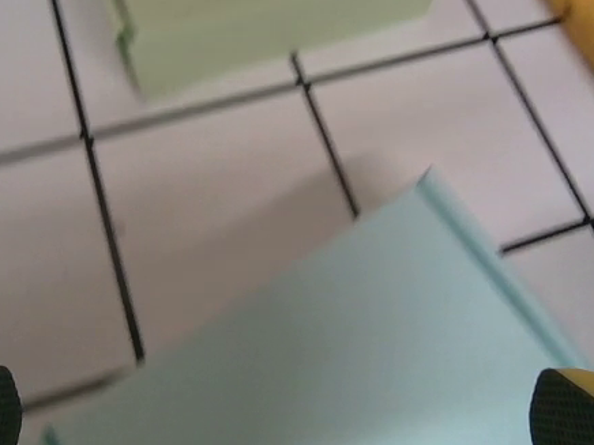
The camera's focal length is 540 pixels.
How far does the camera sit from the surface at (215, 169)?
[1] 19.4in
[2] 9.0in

2

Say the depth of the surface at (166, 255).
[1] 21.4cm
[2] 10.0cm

1

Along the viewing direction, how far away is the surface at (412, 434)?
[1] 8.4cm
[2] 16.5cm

2

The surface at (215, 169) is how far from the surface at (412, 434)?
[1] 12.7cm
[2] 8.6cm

1

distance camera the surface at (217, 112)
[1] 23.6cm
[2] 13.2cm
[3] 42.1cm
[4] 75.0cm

1

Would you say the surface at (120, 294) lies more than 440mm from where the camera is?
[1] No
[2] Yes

1

